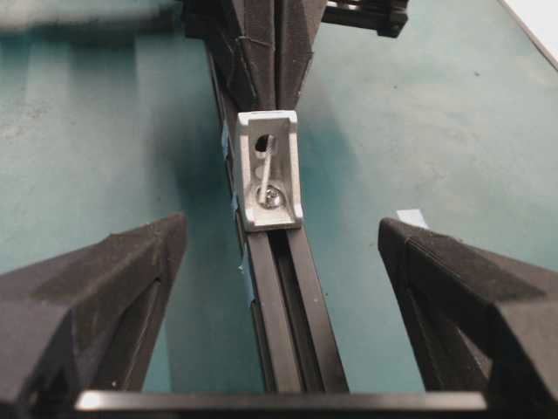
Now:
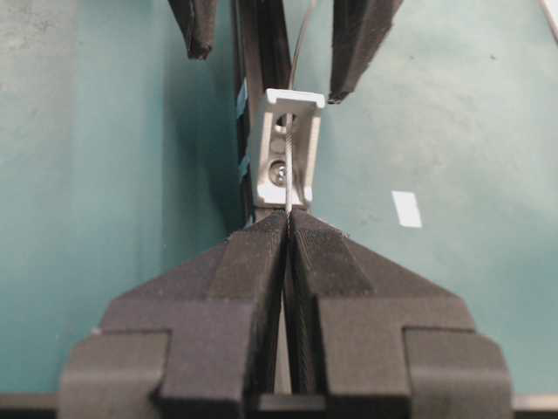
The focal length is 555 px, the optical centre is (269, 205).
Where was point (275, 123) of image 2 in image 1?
[254, 147]
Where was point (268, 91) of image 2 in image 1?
[240, 115]
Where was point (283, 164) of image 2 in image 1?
[271, 187]
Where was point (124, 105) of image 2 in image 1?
[117, 170]
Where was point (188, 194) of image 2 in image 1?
[188, 242]
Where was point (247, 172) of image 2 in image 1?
[237, 204]
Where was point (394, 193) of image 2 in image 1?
[399, 212]
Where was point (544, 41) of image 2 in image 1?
[526, 52]
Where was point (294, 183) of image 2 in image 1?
[283, 204]
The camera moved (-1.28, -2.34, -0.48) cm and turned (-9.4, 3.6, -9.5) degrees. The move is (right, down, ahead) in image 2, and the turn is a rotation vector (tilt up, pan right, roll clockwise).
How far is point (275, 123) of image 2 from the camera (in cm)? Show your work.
Same point in image 1: (254, 147)
Lens distortion: small
Without the rotation = (254, 147) rotated by (9.4, -3.6, 9.5) degrees = (236, 48)
Disparity in y = 48 - 123 = -75 px
Pixels from centre = 48 - 205 = -157 px
Depth = (focal length · move down - pixels from centre · move ahead) / disparity = (555 · (-2.34) - (-157) · (-0.48)) / (-75) = (-1298.7 - 75.36) / (-75) = -1374.06 / (-75) = 18.3 cm
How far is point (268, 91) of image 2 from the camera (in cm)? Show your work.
Same point in image 1: (240, 115)
Lens distortion: small
Without the rotation = (240, 115) rotated by (9.4, -3.6, 9.5) degrees = (227, 11)
Disparity in y = 11 - 91 = -80 px
Pixels from centre = 11 - 205 = -194 px
Depth = (focal length · move down - pixels from centre · move ahead) / disparity = (555 · (-2.34) - (-194) · (-0.48)) / (-80) = (-1298.7 - 93.12) / (-80) = -1391.82 / (-80) = 17.4 cm
